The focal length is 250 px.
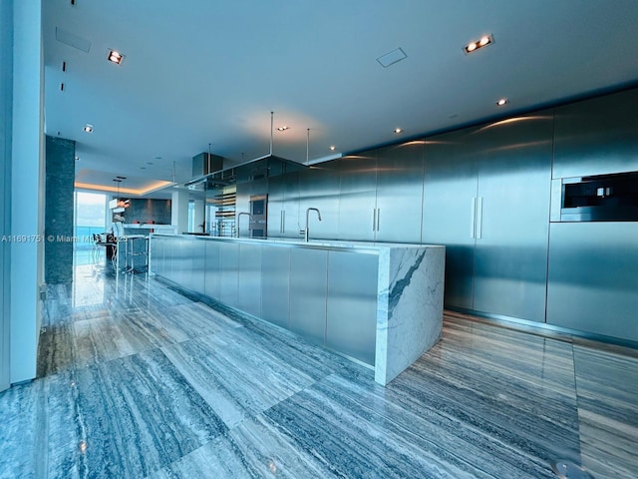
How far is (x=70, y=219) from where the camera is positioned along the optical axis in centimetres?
472

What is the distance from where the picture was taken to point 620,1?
5.48ft

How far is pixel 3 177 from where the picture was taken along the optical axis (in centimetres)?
151

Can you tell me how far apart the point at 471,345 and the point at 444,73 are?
272cm

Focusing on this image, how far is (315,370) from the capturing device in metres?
1.88

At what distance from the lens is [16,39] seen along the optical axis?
60.6 inches

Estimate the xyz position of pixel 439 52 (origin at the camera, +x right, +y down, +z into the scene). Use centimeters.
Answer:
(106, -165, 220)

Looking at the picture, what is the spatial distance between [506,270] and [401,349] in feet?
7.45

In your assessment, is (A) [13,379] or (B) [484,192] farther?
(B) [484,192]

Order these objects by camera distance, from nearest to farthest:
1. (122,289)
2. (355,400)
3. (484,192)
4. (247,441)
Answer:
1. (247,441)
2. (355,400)
3. (484,192)
4. (122,289)

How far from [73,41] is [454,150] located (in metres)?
4.40

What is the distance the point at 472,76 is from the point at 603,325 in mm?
2933

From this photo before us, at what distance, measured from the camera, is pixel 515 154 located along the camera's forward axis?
3.17 meters

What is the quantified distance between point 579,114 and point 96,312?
6050 millimetres

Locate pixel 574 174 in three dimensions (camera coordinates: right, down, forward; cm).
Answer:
(286, -73, 280)

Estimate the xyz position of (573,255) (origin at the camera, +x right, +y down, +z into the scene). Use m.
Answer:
(2.84, 0.18, 2.79)

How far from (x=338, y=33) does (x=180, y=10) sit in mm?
1188

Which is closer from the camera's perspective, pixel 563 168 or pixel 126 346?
pixel 126 346

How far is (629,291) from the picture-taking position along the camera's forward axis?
8.22 feet

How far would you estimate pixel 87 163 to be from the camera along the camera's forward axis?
6.55m

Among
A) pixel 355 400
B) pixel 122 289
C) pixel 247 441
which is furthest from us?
pixel 122 289

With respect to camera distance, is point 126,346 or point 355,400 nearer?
point 355,400

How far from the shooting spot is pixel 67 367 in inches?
70.7
